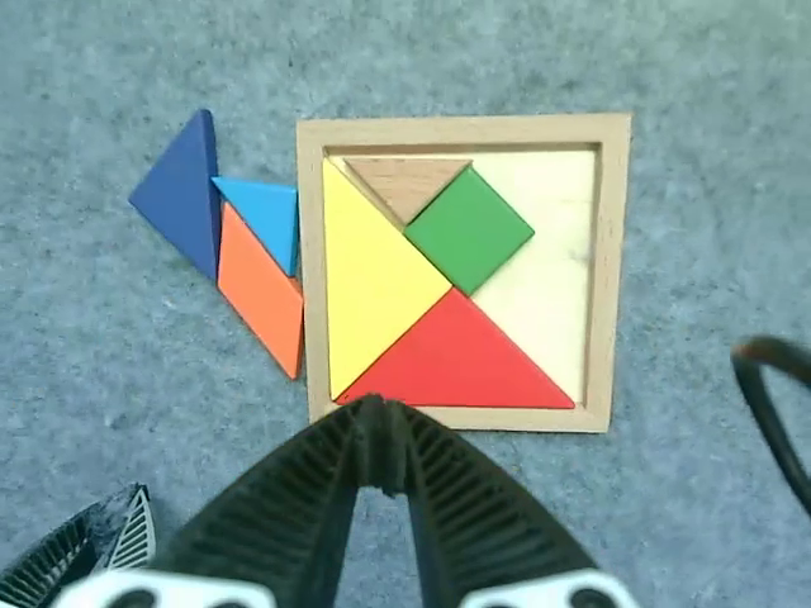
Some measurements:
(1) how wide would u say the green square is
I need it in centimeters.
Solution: ~3.4 cm
